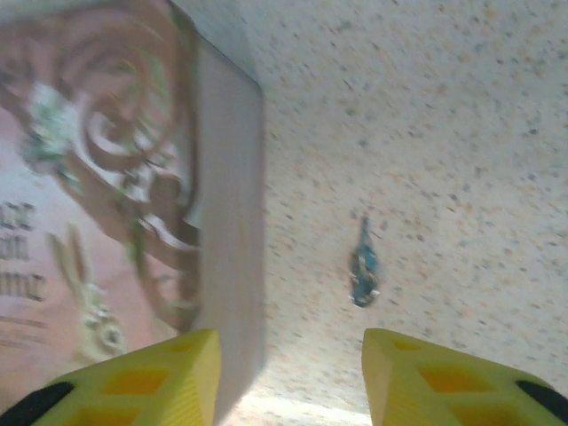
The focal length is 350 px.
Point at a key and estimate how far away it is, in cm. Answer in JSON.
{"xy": [363, 267], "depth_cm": 17.9}
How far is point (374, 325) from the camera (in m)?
0.18
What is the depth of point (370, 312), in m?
0.18
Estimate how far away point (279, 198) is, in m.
0.19
